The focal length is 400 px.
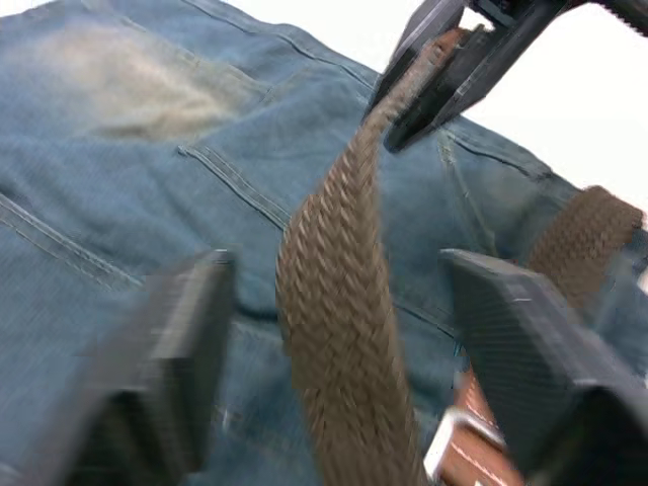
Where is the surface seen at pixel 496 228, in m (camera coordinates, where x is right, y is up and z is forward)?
(0.103, 0.008, 0.237)

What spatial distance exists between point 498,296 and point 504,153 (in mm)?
231

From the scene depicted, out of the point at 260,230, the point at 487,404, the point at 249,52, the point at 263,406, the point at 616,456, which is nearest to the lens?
the point at 616,456

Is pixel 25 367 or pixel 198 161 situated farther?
pixel 198 161

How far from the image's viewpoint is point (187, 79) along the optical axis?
34.1 cm

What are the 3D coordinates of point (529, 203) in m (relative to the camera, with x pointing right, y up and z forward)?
(0.128, 0.025, 0.248)

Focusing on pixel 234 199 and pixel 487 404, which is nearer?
pixel 487 404

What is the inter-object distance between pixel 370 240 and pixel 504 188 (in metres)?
0.203

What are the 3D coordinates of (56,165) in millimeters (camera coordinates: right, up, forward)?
(-184, 53, 271)

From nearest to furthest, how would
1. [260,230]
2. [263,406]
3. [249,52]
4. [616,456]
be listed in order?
[616,456] → [263,406] → [260,230] → [249,52]

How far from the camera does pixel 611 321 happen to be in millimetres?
202

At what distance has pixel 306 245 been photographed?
93mm

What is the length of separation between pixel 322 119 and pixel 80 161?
0.174 metres

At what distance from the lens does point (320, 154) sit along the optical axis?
27.7cm

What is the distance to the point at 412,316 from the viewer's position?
205 mm

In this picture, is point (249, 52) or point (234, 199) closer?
point (234, 199)

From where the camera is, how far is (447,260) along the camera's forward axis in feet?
0.332

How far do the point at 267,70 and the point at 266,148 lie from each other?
0.103 m

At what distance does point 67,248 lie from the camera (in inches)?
8.95

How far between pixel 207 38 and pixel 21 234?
246 millimetres

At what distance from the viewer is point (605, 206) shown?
227 millimetres

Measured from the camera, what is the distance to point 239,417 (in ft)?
0.573

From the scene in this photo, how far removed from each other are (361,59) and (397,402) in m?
0.342
